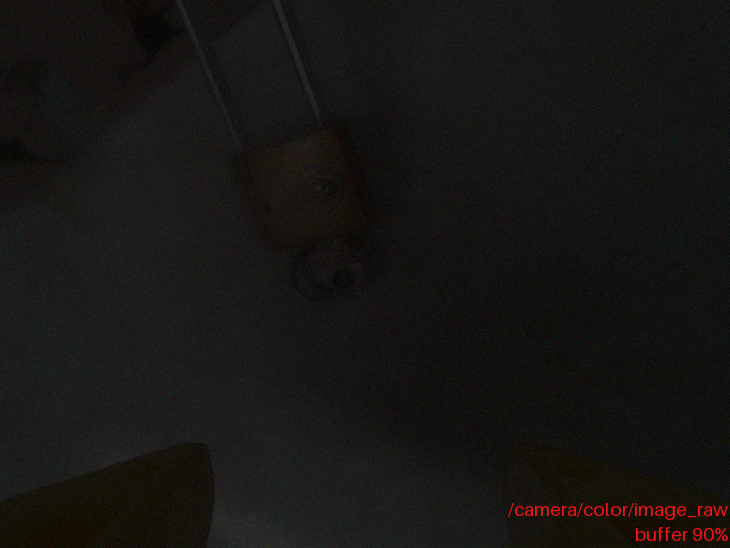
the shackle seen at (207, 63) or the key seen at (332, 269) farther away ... The key.
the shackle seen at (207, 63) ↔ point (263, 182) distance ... 0.029 metres.
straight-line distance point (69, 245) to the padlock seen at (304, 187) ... 0.080 metres.
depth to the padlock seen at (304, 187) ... 0.123 metres.
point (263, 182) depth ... 0.124 metres.
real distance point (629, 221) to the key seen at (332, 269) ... 0.072 metres.
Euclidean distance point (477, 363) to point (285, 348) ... 0.049 metres.
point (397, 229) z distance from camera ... 0.138 metres.
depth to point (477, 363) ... 0.132 metres.
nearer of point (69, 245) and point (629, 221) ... Point (629, 221).
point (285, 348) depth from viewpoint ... 0.141 metres.
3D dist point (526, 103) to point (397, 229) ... 0.044 metres.
